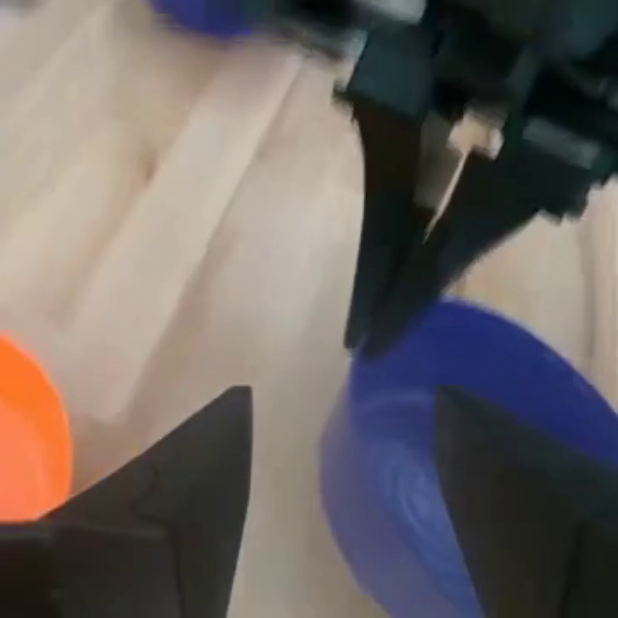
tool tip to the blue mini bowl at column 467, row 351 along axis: 8.4cm
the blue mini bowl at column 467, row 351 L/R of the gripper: Right
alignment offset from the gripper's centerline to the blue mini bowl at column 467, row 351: 5.0cm right, 2.6cm down
